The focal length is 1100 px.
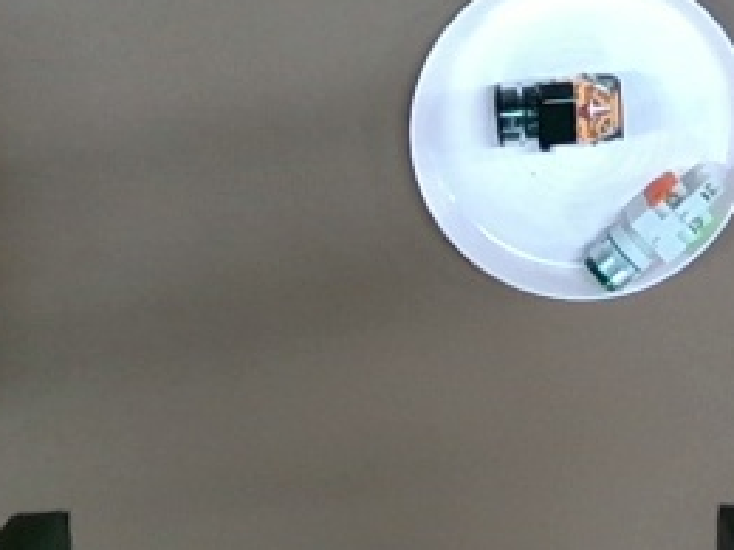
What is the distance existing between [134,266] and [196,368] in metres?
0.070

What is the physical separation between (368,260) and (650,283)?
15.9 centimetres

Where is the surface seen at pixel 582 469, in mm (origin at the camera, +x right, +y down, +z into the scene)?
(128, 113, 652)

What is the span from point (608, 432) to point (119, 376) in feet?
0.949

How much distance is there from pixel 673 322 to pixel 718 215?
0.074 metres

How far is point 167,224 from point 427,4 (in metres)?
0.196

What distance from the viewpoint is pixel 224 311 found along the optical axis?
653 millimetres

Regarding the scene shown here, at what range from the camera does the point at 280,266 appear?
0.640 metres

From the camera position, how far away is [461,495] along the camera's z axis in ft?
2.188

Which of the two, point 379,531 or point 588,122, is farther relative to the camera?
point 379,531

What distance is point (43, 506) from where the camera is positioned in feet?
2.317

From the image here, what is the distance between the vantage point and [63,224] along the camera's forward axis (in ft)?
2.136

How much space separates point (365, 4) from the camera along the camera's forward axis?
59.0 centimetres

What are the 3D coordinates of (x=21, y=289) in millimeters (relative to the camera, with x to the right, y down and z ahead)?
(-201, 6, 666)

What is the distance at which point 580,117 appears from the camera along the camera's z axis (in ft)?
1.839

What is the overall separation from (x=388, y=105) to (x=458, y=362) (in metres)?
0.155

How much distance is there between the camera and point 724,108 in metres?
0.576

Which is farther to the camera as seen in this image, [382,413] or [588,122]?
[382,413]

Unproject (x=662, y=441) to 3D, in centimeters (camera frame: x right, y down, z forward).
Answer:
(17.2, 9.6, 64.0)

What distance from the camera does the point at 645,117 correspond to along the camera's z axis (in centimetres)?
58.5
